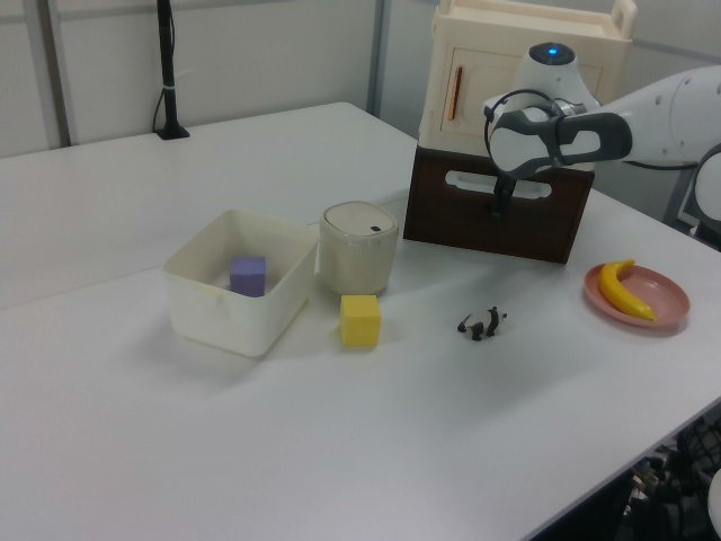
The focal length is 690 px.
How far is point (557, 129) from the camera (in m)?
0.92
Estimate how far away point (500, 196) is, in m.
1.22
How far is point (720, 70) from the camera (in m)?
0.76
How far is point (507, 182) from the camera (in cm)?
121.6
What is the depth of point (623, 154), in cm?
85.5
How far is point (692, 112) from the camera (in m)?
0.77
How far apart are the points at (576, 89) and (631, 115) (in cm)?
20.1
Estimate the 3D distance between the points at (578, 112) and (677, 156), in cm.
21.8
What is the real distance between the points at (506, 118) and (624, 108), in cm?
20.0
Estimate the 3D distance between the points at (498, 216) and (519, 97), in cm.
27.0
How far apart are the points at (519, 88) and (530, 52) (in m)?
0.06
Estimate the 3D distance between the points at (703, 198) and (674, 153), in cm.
14.9
